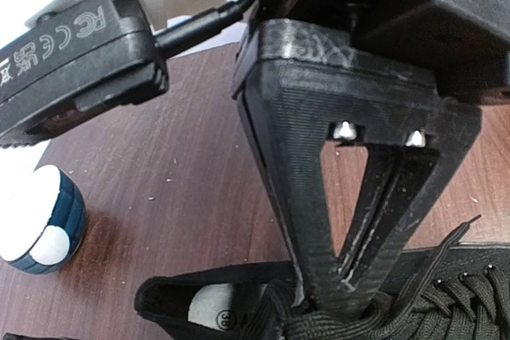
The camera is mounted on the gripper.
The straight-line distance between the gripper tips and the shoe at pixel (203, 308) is three inches.
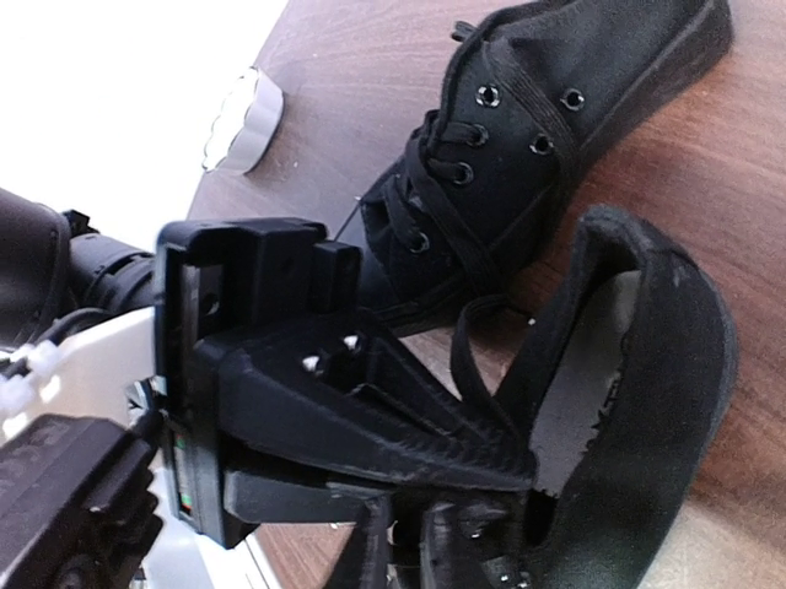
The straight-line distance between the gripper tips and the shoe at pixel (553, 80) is six inches.
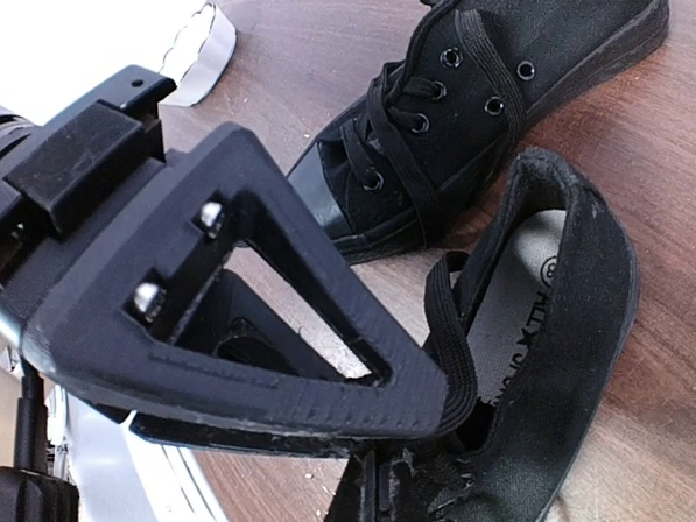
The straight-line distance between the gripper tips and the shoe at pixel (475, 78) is six inches.
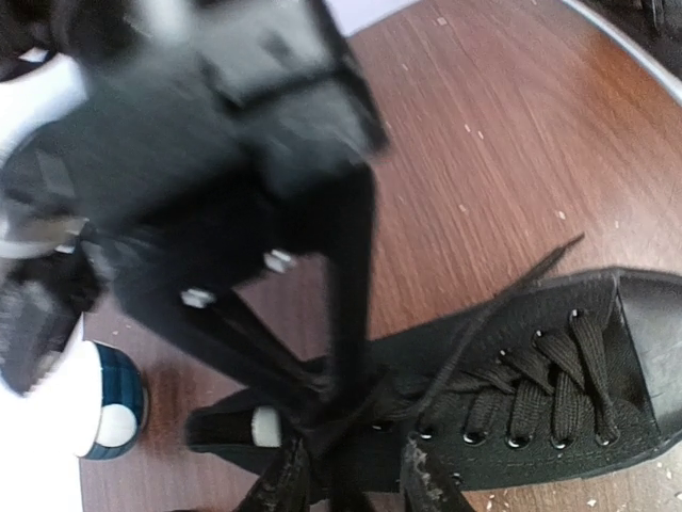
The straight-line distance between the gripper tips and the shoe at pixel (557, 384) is three inches.
